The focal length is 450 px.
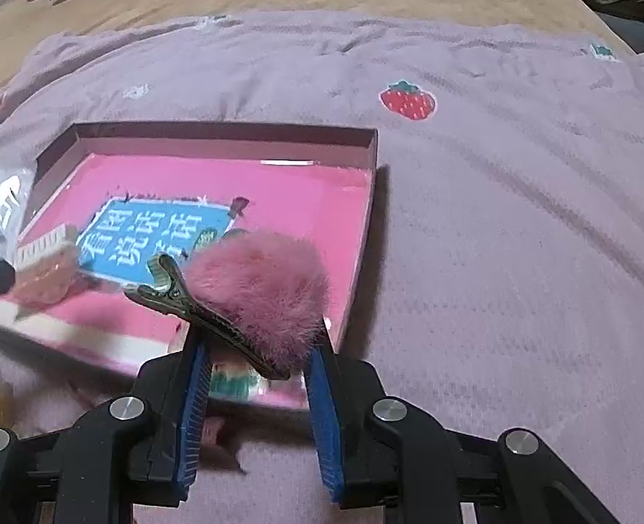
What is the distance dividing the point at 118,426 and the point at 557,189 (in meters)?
0.339

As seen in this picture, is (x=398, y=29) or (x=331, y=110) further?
(x=398, y=29)

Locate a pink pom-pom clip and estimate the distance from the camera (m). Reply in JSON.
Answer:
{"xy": [254, 304], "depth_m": 0.102}

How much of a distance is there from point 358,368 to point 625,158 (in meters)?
0.379

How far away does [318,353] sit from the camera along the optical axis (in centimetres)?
10.0

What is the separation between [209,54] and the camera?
51.2 cm

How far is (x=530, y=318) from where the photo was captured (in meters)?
0.250

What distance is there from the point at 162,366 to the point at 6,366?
9.24 inches

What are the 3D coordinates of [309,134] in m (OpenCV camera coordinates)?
(-0.009, -0.102, 0.346)

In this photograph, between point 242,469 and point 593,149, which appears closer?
point 242,469

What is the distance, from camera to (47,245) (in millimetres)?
264

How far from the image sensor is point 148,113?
0.425 meters

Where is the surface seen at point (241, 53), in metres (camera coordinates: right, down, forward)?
(-0.096, -0.261, 0.506)

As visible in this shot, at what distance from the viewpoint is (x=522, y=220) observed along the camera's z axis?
0.299 metres

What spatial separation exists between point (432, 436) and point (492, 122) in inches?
14.43

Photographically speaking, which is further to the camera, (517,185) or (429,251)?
(517,185)

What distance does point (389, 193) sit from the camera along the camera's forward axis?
1.069 ft

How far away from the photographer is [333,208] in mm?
327
